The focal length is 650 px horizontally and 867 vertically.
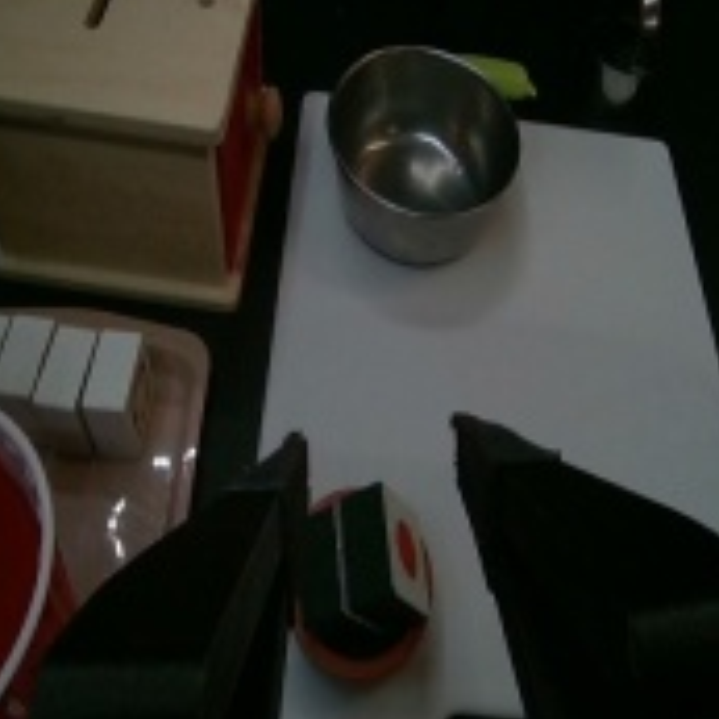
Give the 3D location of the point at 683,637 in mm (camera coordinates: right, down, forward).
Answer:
(36, 23, 72)

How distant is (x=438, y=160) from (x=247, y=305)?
156mm

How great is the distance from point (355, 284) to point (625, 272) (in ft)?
0.572

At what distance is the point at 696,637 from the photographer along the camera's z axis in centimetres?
7.2

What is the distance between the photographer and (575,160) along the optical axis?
45.7 centimetres

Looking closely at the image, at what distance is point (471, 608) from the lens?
31.8cm

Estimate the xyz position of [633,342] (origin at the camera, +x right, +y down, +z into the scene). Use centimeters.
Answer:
(16.6, -0.8, 39.0)

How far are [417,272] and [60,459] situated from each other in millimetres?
216

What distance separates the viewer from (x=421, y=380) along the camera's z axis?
1.221ft

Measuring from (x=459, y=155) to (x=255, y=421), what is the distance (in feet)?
0.657

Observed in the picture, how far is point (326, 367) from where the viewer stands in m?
0.372

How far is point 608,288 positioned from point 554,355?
5.7cm

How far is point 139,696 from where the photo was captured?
7.0 cm

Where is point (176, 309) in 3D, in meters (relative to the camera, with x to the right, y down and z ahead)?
(-0.108, -0.022, 0.387)

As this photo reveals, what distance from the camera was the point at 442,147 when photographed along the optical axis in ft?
1.477

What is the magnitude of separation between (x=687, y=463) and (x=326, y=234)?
9.25 inches

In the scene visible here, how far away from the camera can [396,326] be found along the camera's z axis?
38.6 cm

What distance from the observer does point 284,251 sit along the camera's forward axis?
0.409 m
